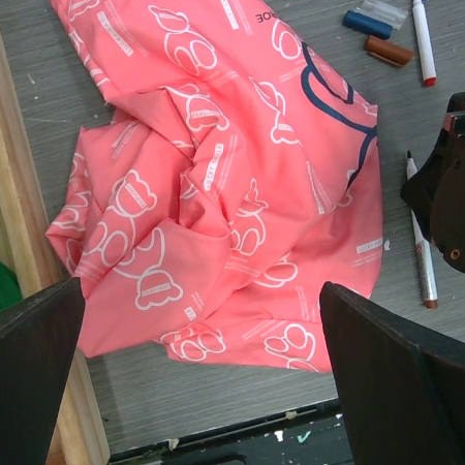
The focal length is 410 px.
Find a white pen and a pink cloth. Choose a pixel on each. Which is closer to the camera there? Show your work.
White pen: at (426, 268), depth: about 34.2 cm
Pink cloth: at (225, 195), depth: about 27.2 cm
Comparison: 27.2 < 34.2
Closer to the camera: pink cloth
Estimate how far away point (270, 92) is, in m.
0.322
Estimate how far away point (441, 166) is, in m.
0.270
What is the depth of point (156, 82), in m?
0.307
